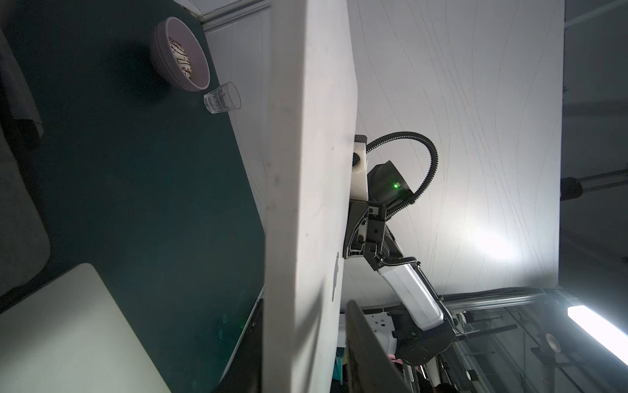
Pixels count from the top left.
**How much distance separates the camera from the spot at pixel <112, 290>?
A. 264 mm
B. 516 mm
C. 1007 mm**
A

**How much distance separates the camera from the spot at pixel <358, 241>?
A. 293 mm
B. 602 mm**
A

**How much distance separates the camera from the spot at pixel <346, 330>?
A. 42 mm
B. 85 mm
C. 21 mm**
B

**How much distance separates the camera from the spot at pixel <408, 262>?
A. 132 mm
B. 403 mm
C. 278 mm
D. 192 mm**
B

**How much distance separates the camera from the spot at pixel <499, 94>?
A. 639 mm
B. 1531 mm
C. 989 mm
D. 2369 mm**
A

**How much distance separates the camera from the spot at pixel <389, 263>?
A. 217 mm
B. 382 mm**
B

